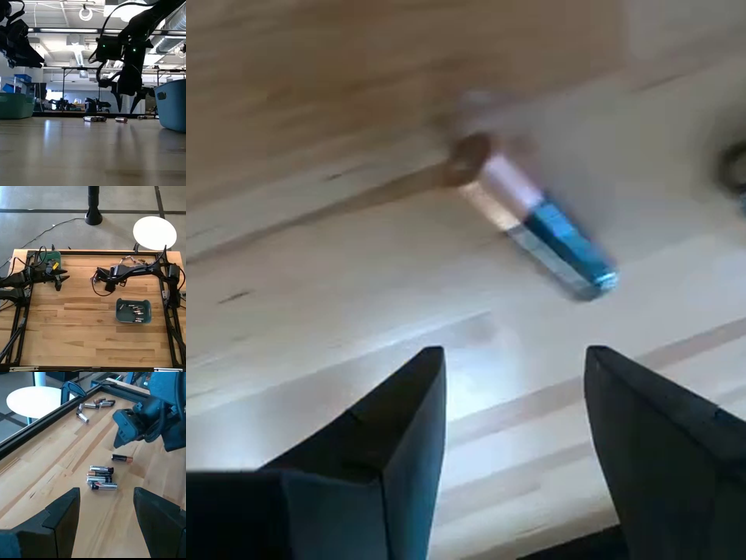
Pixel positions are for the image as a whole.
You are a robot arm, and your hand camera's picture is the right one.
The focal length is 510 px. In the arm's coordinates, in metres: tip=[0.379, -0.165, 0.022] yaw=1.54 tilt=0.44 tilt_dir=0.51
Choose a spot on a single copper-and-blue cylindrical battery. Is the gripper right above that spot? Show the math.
Single copper-and-blue cylindrical battery: at (538, 241)
Where the gripper would land: (490, 279)
Gap right in the picture ≈ 0.008 m
Gap up in the picture ≈ 0.018 m
Picture right, in the arm's axes = (cos(yaw), sin(yaw)) = (cos(1.54), sin(1.54)) = (0.031, 1.000)
Picture up, in the arm's axes = (-sin(yaw), cos(yaw)) = (-1.000, 0.031)
Move = gap right * picture right + gap up * picture up = 0.008 * (0.031, 1.000) + 0.018 * (-1.000, 0.031) = (-0.018, 0.009) m
New position = tip + move = (0.379, -0.165) + (-0.018, 0.009) = (0.361, -0.156) m
Length of the move = sqrt((-0.018)^2 + 0.009^2) = 0.02012 m
Lined up (within 0.02 m)? 0.02012 >= 0.02, so no
